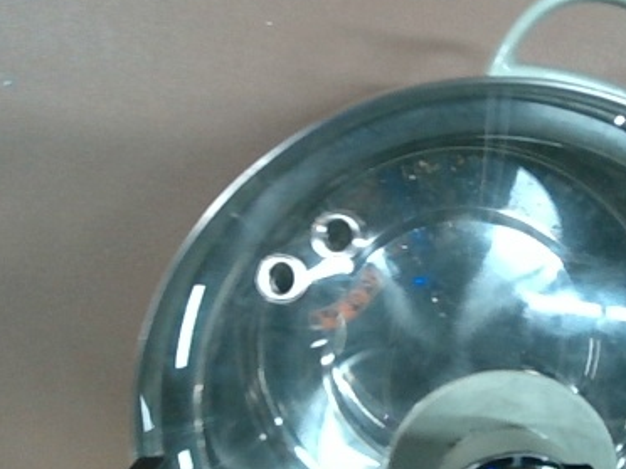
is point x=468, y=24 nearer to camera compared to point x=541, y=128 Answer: no
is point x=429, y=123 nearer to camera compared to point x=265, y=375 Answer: yes
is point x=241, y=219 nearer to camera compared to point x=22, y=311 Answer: yes
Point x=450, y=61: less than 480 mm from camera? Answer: yes
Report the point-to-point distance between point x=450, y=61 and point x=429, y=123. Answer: Looks like 132 mm.
